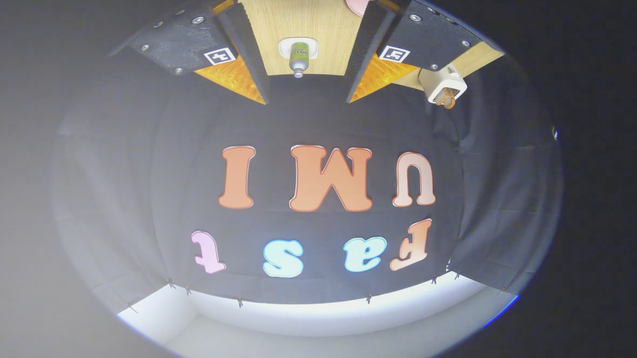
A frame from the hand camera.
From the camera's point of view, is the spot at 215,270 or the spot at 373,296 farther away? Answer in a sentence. The spot at 373,296, it's more distant.
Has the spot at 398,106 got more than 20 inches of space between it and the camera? Yep.
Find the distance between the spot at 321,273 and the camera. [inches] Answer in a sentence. Its depth is about 28.5 inches.
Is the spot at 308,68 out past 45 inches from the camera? Nope.
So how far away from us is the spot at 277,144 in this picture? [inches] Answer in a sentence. The depth is 28.6 inches.
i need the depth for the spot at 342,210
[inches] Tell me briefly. Depth: 29.3 inches.
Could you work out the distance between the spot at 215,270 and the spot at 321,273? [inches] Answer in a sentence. They're about 20.3 inches apart.
